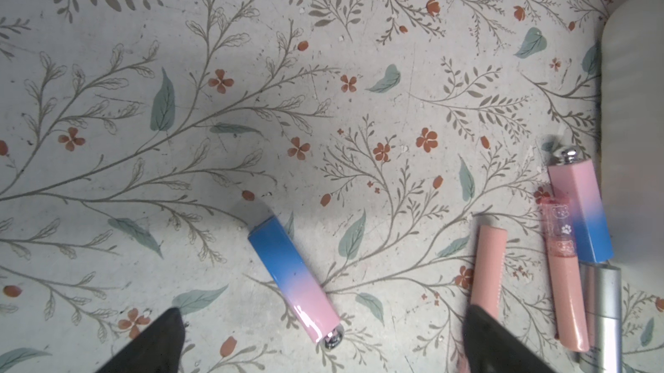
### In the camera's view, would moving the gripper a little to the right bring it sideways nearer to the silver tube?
yes

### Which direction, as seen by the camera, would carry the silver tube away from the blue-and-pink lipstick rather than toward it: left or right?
right

